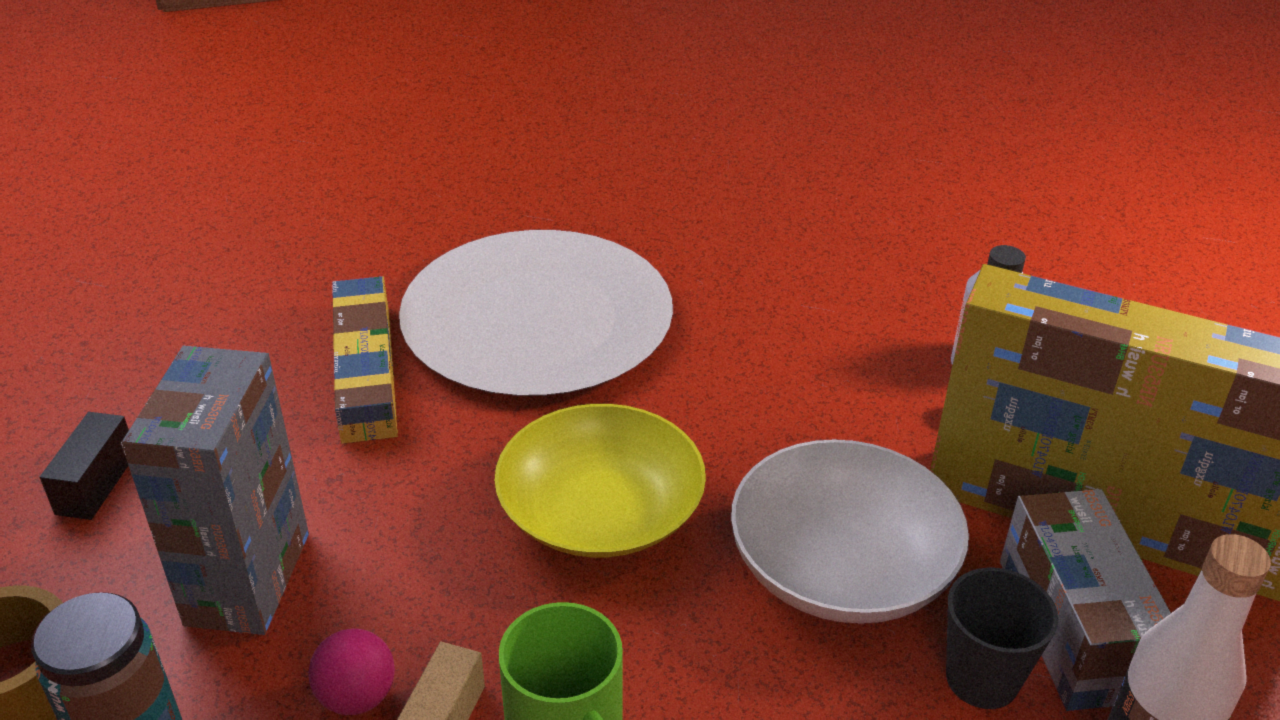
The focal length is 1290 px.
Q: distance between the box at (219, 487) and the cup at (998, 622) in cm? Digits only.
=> 53.7
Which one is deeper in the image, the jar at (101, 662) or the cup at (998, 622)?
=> cup
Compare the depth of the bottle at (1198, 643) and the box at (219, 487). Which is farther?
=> box
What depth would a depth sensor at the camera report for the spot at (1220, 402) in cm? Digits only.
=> 88.3
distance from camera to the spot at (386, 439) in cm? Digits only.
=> 108.6
